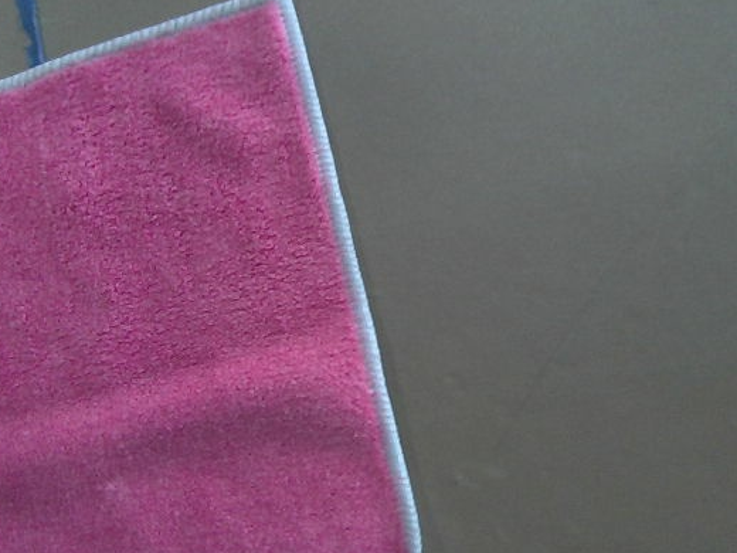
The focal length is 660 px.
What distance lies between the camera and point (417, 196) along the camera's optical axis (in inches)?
9.42

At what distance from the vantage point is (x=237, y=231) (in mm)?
253

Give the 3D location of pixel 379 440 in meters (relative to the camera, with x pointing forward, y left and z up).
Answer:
(0.237, -0.004, -0.060)

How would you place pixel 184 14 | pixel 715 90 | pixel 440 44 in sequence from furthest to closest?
pixel 184 14 → pixel 440 44 → pixel 715 90

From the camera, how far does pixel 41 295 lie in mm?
275

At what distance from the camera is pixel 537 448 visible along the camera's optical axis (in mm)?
226

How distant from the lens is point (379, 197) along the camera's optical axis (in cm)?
24.3

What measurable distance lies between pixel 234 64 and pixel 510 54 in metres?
0.105

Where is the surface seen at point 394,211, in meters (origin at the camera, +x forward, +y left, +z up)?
(0.241, -0.010, 0.024)

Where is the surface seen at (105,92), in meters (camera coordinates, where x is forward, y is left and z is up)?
(0.271, 0.106, 0.074)

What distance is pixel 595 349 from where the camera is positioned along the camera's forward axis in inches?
8.75

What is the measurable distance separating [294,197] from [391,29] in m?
0.072

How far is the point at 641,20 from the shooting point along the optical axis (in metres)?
0.223

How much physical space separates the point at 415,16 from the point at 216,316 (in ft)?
0.444

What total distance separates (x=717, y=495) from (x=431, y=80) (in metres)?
0.173

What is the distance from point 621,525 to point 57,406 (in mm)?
222

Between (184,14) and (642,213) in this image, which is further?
(184,14)

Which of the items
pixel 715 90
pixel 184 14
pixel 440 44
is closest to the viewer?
pixel 715 90

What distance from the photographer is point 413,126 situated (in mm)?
241

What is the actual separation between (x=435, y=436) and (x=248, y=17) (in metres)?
0.174

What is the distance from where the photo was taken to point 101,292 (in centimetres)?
26.7
